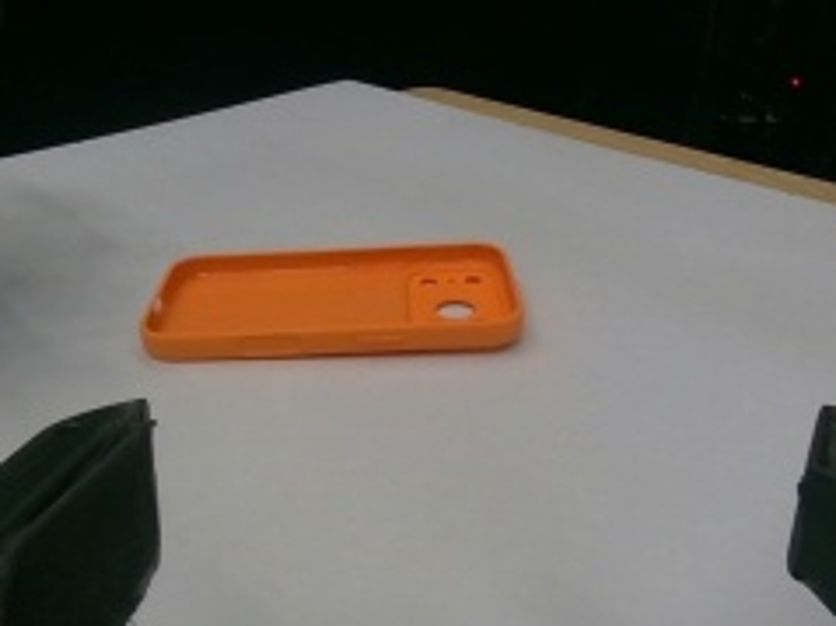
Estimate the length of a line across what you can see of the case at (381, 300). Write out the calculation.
Real size: about 15.7 cm
Opposite edges: (147, 309), (518, 295)
Size in pixels = sqrt((518 - 147)^2 + (309 - 295)^2) = 371 px
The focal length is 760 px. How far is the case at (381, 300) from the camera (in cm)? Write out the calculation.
Distance from the camera = focal length * real size / size in pixels = 760 * 15.7 / 371 = 32.2 cm
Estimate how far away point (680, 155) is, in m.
0.548
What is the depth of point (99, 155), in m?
0.514
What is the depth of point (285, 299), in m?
0.337
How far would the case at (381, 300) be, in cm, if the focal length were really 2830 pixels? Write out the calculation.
Distance from the camera = focal length * real size / size in pixels = 2830 * 15.7 / 371 = 119.8 cm
